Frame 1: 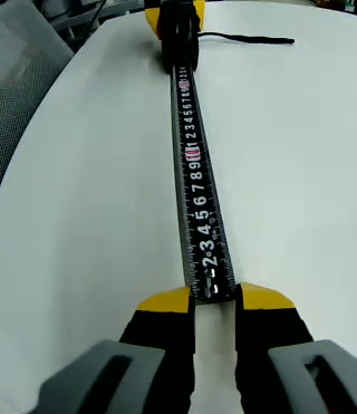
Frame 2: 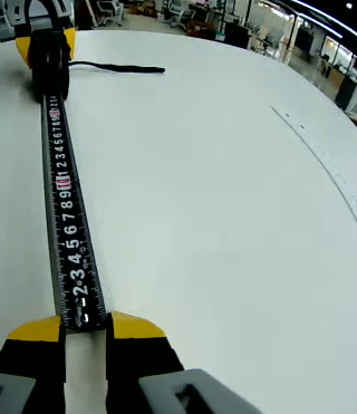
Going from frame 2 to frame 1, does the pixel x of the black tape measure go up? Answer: yes
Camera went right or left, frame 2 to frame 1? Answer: left
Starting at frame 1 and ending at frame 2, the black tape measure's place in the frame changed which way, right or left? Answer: left
